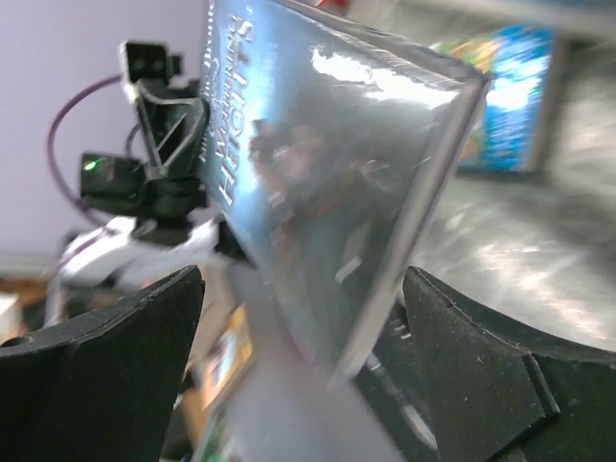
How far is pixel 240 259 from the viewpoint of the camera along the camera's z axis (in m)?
0.570

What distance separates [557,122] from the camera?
1.112 ft

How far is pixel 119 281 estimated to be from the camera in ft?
1.953

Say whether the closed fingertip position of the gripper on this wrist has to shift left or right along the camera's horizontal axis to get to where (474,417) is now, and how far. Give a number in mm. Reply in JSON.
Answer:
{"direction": "right", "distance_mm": 40}

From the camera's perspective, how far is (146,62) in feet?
1.214

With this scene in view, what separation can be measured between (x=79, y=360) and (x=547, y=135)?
393 mm

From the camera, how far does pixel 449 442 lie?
0.098 metres

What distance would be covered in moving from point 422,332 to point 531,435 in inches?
2.33

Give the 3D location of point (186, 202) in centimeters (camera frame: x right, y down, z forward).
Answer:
(-14.2, -2.9, 41.5)

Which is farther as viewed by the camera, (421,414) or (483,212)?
(421,414)

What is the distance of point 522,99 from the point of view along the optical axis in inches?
13.08

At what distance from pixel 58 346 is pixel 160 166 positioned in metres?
0.274

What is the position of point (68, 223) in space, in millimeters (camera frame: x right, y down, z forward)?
(-486, -10, 738)

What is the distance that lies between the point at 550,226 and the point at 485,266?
71 mm

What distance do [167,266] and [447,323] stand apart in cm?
56.3

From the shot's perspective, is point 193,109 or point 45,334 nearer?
point 45,334

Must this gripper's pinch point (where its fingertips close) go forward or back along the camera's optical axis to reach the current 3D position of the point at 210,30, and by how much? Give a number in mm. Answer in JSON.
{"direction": "forward", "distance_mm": 104}

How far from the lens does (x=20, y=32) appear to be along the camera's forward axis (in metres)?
0.568

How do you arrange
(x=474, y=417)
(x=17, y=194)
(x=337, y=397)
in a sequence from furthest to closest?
(x=17, y=194)
(x=337, y=397)
(x=474, y=417)

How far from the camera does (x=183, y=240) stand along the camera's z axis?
0.462m

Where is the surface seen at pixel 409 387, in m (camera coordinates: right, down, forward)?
(0.109, 0.184, 0.436)

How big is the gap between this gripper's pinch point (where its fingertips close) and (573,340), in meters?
0.282

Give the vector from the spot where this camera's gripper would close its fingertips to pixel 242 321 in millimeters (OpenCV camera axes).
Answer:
(-149, 177, 646)

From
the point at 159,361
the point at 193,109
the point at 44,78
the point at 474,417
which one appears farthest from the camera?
the point at 44,78

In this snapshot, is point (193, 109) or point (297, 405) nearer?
point (193, 109)

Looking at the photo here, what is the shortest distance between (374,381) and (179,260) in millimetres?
338

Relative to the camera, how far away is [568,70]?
33.7cm
